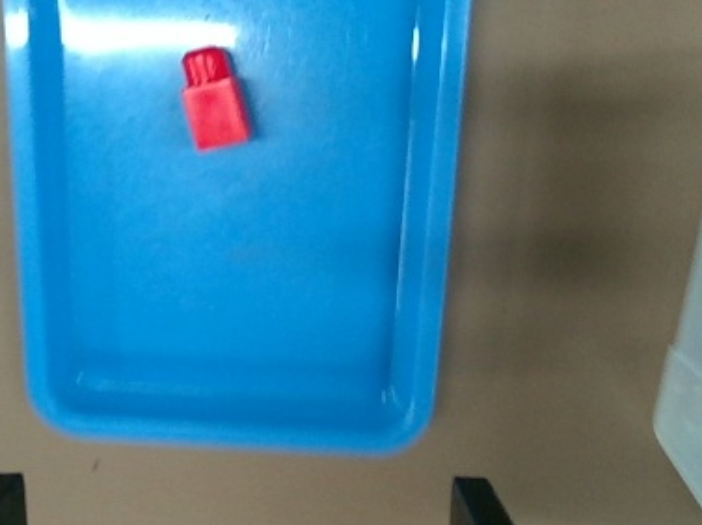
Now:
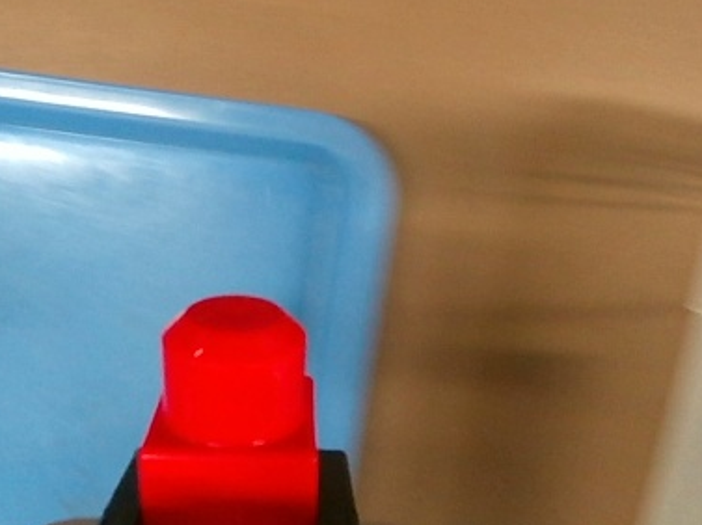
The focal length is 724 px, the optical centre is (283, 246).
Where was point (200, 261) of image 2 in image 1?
[323, 46]
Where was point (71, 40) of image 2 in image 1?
out of view
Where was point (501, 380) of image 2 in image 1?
[573, 125]
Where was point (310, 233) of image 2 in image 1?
[409, 14]
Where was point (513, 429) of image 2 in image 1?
[585, 165]
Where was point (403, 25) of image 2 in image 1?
out of view
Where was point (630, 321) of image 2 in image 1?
[680, 65]
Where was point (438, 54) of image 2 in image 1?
out of view
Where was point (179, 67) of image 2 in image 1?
out of view
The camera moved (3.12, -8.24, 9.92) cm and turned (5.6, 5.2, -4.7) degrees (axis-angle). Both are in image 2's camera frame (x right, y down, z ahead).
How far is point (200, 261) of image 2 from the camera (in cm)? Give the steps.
Match in image 1: (323, 46)
Lens distortion: small
Without the rotation = (323, 46) rotated by (-5.6, -5.2, 4.7) degrees = (270, 122)
Disparity in y = 122 - 261 = -139 px
Pixels from centre = 122 - 246 = -124 px
Depth = (focal length * move down - pixels from centre * move ahead) / disparity = (724 * (-8.24) - (-124) * 9.92) / (-139) = (-5965.76 - (-1230.08)) / (-139) = -4735.68 / (-139) = 34.1 cm
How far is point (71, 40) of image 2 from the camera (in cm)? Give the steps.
Match in image 1: out of view, so can't triangulate
Estimated depth ≈ 32.1 cm
